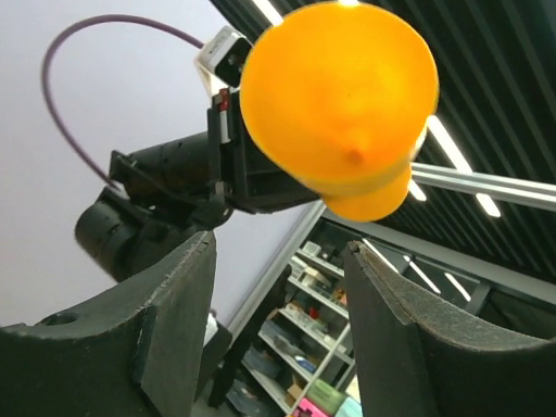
Q1. Check whether the distance from the camera to the bowl at [342, 108] exceeds 340 mm.
A1. no

Q2. What's the distance to the point at [85, 91] from the camera position?
A2. approximately 727 mm

Q3. Let me know whether the point at [1, 316] is farther from the camera than 2000 mm.
A3. no

Q4. Tell me how far into the scene the point at [86, 267] sits, measured from the camera.
A4. approximately 798 mm

Q5. Which sits further from the lens, the point at [374, 312] or the point at [270, 406]?
A5. the point at [270, 406]

